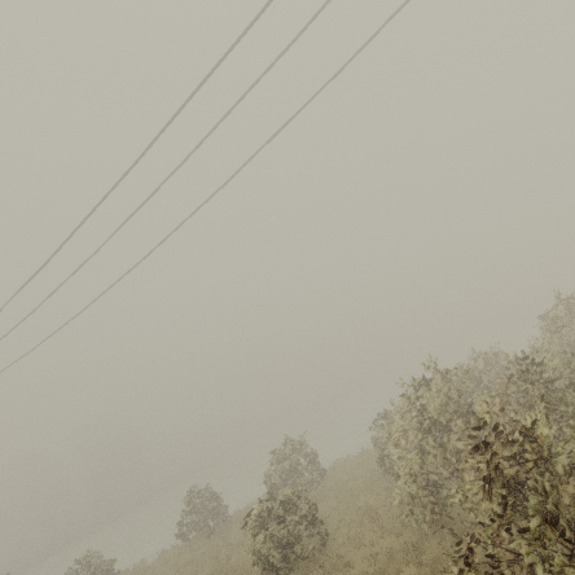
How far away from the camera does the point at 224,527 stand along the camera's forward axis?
62.5 feet

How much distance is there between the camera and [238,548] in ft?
50.1

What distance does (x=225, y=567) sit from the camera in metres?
13.5

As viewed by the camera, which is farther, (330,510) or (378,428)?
(378,428)

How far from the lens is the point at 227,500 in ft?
100

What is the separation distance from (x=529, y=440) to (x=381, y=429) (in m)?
10.6

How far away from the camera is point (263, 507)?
1135 cm

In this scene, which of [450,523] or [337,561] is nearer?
[450,523]

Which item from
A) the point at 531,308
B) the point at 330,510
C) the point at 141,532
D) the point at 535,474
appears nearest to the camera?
the point at 535,474

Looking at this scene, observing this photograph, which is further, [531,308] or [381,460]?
[531,308]

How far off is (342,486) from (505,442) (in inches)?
495

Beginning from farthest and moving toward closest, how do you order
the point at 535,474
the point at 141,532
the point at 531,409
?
the point at 141,532, the point at 531,409, the point at 535,474

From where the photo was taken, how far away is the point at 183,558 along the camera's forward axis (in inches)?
681
